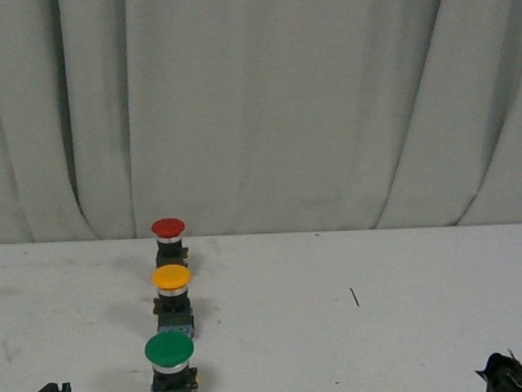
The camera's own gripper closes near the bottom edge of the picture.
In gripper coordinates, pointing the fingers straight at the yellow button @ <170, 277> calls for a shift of 5 centimeters left and 18 centimeters down.
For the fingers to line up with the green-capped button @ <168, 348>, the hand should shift 5 centimeters left.
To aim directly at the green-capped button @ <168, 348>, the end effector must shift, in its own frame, down.
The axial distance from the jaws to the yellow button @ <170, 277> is 34 centimeters.
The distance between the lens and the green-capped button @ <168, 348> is 41 centimeters.
